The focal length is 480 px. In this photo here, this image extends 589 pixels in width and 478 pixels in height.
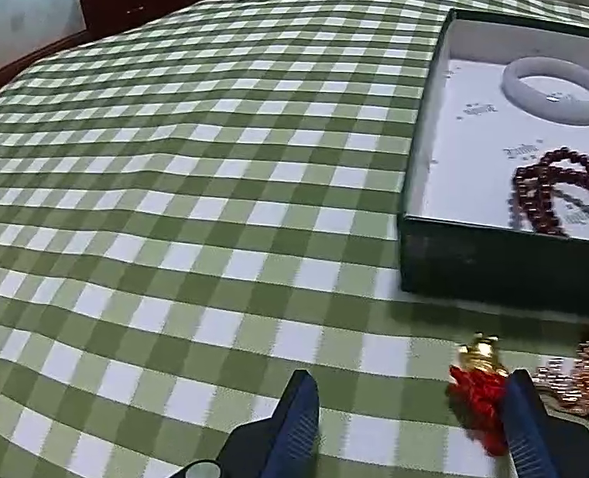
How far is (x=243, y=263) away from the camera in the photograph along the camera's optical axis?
7.19 inches

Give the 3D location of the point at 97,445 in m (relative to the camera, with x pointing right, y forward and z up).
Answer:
(-0.067, 0.136, -0.064)

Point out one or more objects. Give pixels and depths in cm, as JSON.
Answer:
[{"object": "red tassel charm", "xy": [476, 386], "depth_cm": 12.3}]

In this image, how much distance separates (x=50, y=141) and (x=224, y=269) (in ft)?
0.643

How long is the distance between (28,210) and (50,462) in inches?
5.91

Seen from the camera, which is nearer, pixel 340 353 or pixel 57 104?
pixel 340 353

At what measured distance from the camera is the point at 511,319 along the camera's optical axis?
0.145 metres

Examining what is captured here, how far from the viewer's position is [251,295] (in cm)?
17.0

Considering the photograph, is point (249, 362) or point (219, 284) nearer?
point (249, 362)

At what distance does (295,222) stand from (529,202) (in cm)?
9.4

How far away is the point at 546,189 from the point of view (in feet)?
0.568

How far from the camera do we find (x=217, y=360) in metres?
0.153

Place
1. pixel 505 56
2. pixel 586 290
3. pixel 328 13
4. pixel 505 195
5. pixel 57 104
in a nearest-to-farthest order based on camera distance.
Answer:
1. pixel 586 290
2. pixel 505 195
3. pixel 505 56
4. pixel 57 104
5. pixel 328 13

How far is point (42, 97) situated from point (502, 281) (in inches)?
15.13

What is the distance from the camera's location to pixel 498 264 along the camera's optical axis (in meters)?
0.135

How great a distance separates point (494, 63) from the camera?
0.280m

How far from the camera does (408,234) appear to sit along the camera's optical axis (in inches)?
5.43

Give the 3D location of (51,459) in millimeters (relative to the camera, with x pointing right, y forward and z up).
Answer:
(-86, 134, -70)
